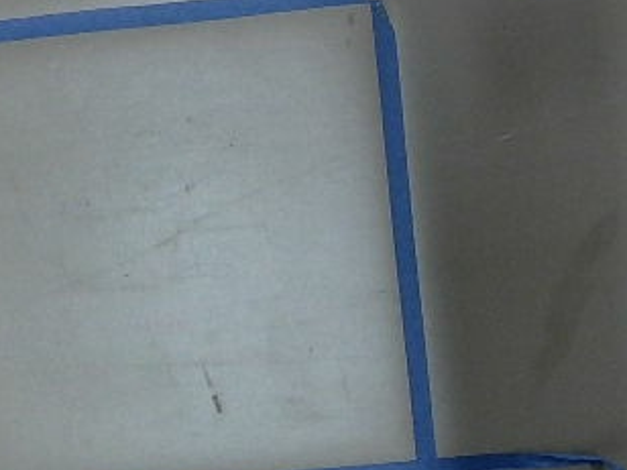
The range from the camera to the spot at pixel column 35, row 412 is 49.7 centimeters.
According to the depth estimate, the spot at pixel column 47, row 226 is 47.1 centimeters from the camera.
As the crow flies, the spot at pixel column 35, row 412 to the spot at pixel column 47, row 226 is 9.8 centimeters.
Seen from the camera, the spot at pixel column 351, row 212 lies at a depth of 45.5 centimeters.
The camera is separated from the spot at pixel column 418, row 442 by 48.3 centimeters.
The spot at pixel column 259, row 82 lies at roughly 44.3 centimeters from the camera.
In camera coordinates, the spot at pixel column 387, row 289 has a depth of 46.4 centimeters.
